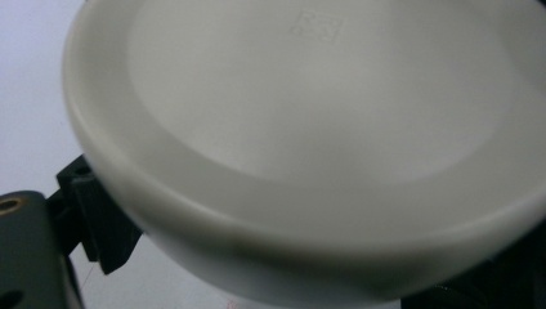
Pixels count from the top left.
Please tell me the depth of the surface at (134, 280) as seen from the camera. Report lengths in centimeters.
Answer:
18 centimeters.
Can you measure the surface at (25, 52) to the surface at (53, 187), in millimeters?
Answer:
181 millimeters.
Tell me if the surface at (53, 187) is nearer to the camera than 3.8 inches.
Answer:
No.
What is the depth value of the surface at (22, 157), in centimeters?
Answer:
22 centimeters.
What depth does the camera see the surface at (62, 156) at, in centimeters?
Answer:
23 centimeters.
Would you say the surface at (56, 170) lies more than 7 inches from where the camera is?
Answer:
Yes.
